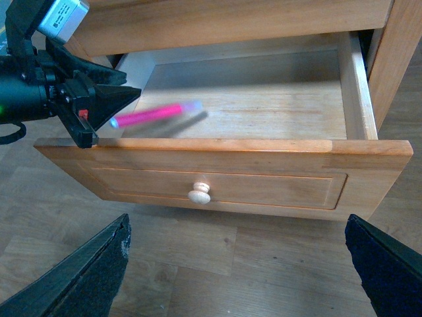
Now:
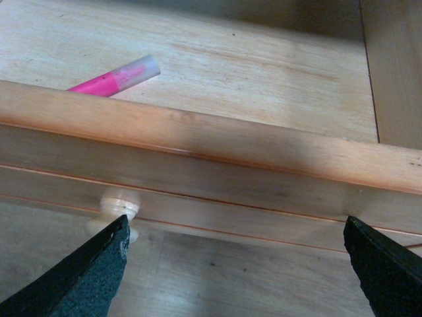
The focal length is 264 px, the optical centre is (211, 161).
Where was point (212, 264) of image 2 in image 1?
[275, 257]
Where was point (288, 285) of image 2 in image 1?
[341, 272]
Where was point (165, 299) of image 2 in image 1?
[240, 284]
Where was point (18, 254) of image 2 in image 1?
[139, 255]
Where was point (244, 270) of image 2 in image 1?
[302, 261]
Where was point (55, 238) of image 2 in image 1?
[161, 243]
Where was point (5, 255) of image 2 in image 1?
[132, 256]
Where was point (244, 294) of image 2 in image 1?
[303, 280]
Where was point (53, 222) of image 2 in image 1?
[159, 233]
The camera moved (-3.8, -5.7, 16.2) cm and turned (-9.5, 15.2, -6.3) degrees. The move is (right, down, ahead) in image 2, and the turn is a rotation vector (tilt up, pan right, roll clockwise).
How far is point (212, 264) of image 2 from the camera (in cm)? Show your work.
Same point in image 1: (275, 257)
Lens distortion: small
Corrected for the turn = (275, 257) rotated by (9.5, -15.2, 6.3) degrees = (195, 210)
Shift in y = 210 - 264 = -54 px
Pixels from centre = 210 - 161 = 49 px
Depth = (focal length · move down - pixels from centre · move ahead) / shift = (264 · (-5.7) - 49 · 16.2) / (-54) = (-1504.8 - 793.8) / (-54) = -2298.6 / (-54) = 42.6 cm
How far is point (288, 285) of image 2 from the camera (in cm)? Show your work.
Same point in image 1: (341, 272)
Lens distortion: small
Corrected for the turn = (341, 272) rotated by (9.5, -15.2, 6.3) degrees = (249, 225)
Shift in y = 225 - 285 = -60 px
Pixels from centre = 225 - 161 = 64 px
Depth = (focal length · move down - pixels from centre · move ahead) / shift = (264 · (-5.7) - 64 · 16.2) / (-60) = (-1504.8 - 1036.8) / (-60) = -2541.6 / (-60) = 42.4 cm
